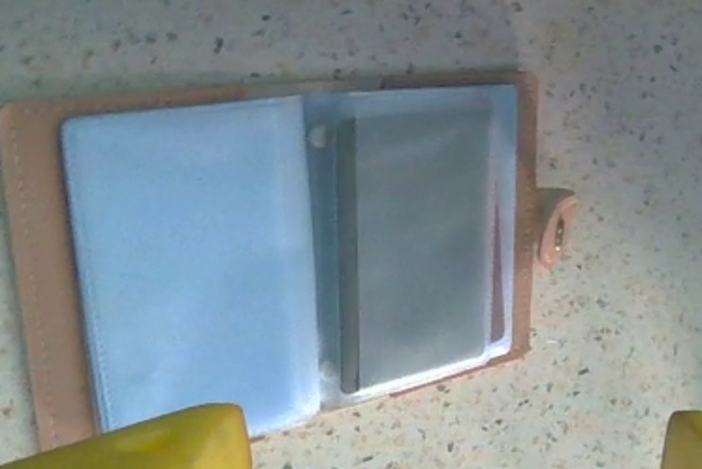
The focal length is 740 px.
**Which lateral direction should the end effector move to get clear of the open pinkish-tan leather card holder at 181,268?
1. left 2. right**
2. right

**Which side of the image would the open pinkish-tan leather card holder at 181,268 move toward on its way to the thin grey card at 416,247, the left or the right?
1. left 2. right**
2. right

